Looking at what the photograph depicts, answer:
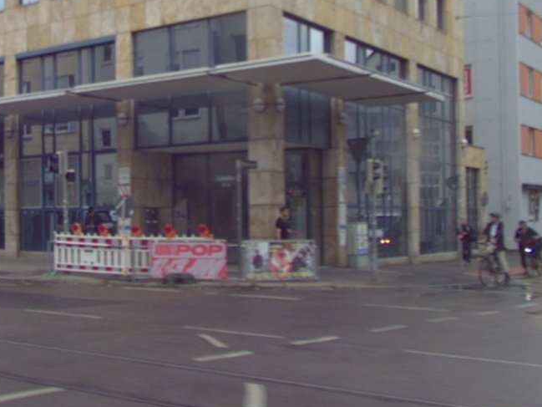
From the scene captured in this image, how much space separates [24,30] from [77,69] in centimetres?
270

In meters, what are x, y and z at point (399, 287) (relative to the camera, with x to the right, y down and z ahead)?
(2.71, 1.78, 19.60)

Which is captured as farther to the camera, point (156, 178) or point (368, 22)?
point (368, 22)

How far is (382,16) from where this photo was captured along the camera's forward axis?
97.3 ft

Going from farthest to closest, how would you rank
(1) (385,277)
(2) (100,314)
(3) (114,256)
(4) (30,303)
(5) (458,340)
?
(3) (114,256), (1) (385,277), (4) (30,303), (2) (100,314), (5) (458,340)

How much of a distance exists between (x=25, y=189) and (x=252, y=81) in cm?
908

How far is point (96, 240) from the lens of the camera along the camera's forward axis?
2069 cm

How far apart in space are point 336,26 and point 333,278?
29.2 ft

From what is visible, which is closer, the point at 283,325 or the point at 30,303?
the point at 283,325

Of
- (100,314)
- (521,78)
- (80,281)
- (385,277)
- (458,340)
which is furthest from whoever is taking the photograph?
(521,78)

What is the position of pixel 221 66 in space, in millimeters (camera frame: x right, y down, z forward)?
(-1219, -3269, 20755)

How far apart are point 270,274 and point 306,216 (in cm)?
457

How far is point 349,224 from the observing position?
26.8 meters

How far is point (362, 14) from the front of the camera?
28.1m

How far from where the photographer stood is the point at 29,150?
88.2ft

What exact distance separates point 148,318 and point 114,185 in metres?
14.5

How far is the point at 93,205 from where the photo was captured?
79.3ft

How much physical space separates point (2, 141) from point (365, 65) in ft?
42.2

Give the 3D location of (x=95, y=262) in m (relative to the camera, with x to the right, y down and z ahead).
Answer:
(-4.38, 1.48, 20.74)

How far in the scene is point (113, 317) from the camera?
35.8 ft

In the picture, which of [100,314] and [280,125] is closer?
[100,314]

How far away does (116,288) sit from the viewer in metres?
16.7

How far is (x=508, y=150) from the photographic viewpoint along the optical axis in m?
46.5
